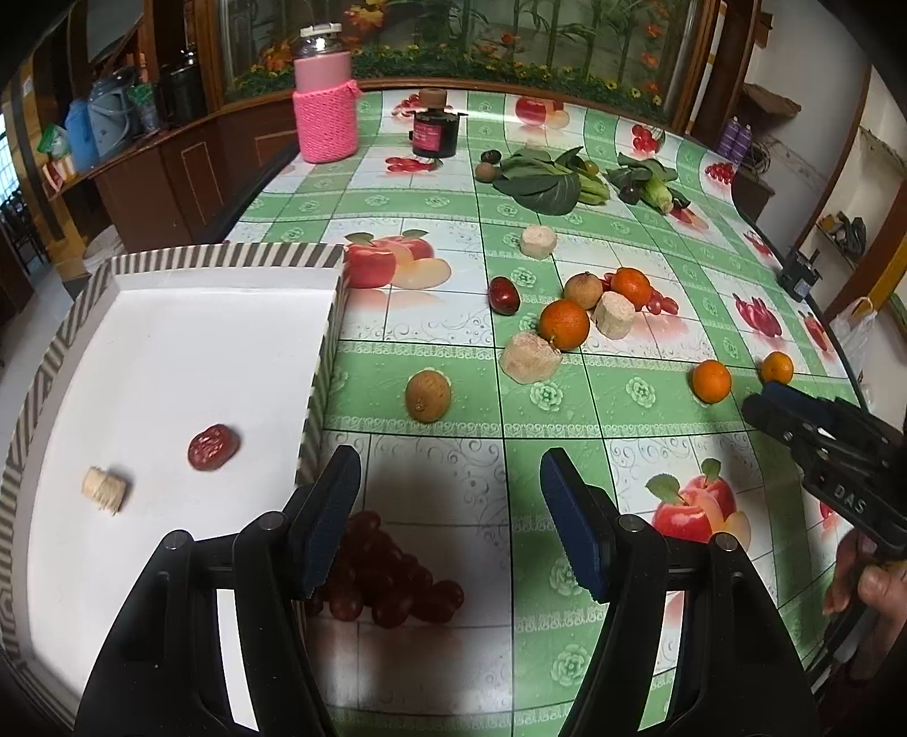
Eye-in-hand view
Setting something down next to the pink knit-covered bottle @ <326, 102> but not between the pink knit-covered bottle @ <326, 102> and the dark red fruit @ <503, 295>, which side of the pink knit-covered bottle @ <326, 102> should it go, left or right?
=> left
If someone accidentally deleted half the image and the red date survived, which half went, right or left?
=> right
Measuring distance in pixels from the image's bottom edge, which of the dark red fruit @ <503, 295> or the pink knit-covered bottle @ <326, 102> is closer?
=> the dark red fruit
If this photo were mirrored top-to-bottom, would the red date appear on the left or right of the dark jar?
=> left
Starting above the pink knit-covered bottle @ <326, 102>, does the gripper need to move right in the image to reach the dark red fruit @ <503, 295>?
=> yes
